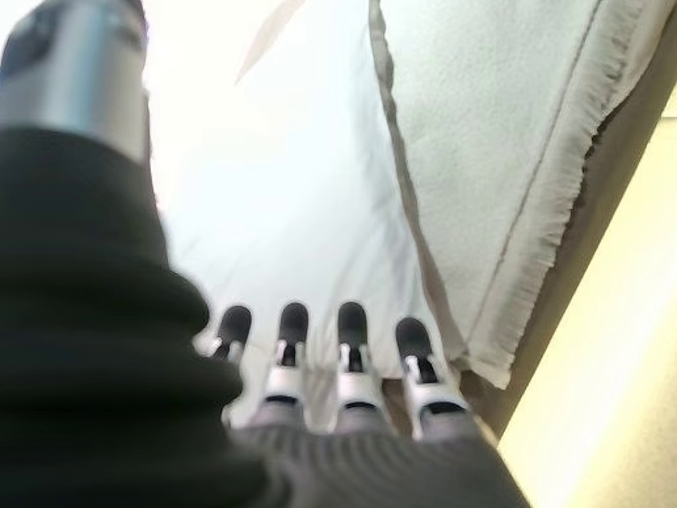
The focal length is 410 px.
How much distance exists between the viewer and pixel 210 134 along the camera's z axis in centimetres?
117.1

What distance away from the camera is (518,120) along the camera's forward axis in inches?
24.46

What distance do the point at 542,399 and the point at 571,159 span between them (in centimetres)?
35.2

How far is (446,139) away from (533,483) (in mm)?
553

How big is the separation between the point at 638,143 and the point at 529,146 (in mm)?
171

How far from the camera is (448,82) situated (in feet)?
2.157

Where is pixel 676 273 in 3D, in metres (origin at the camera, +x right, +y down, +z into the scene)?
(0.511, 0.029, 0.693)

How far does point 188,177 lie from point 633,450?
111.8 cm

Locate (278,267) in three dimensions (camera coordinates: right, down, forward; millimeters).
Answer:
(-102, 21, 676)

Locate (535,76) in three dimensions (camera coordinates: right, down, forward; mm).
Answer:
(279, -255, 625)

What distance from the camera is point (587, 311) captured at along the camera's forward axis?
26.41 inches

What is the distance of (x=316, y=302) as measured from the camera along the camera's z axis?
0.605 meters

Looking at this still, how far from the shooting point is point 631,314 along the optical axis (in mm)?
704

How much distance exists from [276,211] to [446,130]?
0.308 metres

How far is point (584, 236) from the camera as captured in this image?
2.079 feet

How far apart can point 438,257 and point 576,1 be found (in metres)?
0.405

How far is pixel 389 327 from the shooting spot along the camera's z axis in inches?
22.25

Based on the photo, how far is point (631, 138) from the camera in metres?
0.642
